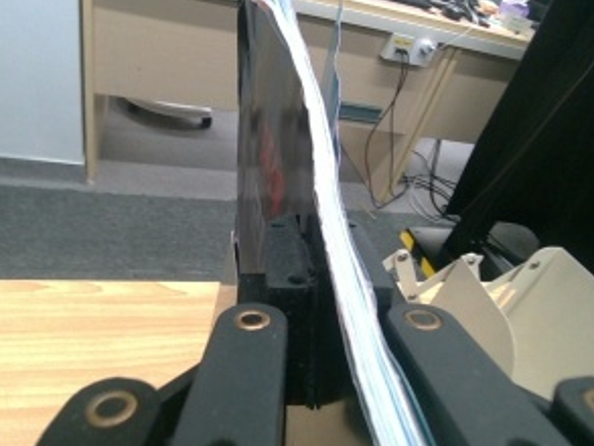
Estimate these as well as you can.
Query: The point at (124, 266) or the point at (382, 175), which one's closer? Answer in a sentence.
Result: Of the point at (382, 175) and the point at (124, 266), the one in front from the camera's view is the point at (124, 266).
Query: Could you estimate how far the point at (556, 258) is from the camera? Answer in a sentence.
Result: The point at (556, 258) has a depth from the camera of 0.4 m.
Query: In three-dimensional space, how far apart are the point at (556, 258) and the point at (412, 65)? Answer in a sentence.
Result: Between the point at (556, 258) and the point at (412, 65), the distance is 1.3 m.
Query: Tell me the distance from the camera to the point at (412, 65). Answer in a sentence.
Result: From the lens, the point at (412, 65) is about 1.5 m away.
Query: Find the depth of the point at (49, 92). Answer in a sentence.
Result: Judging by eye, the point at (49, 92) is 1.3 m from the camera.
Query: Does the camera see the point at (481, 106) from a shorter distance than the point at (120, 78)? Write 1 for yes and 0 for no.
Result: 0
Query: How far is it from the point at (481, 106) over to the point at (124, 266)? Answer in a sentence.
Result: The point at (481, 106) and the point at (124, 266) are 1.4 m apart.
